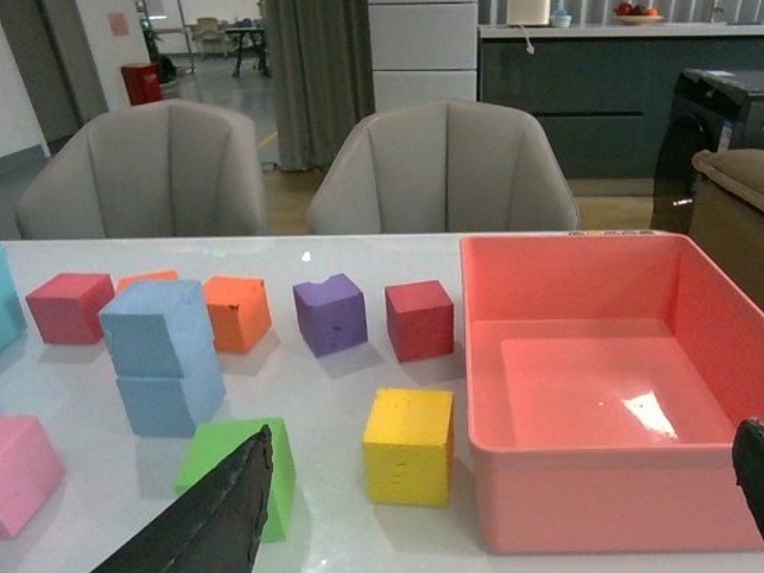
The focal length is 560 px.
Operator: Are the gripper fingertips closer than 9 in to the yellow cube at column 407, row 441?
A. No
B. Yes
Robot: A
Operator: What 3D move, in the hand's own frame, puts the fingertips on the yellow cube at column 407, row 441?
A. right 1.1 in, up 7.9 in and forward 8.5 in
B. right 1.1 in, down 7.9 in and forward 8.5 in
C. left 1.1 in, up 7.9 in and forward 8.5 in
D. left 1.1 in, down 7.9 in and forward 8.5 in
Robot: D
